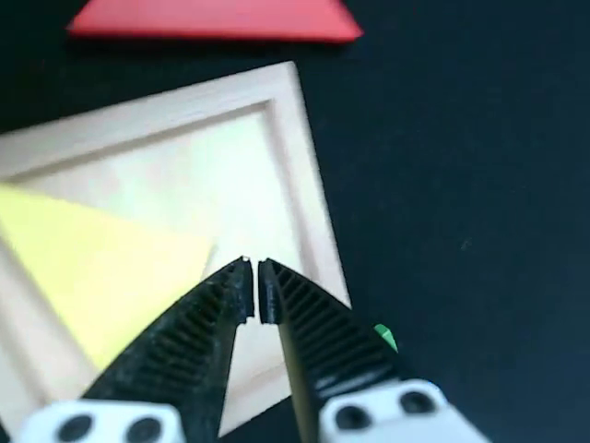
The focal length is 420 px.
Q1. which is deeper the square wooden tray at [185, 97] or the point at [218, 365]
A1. the square wooden tray at [185, 97]

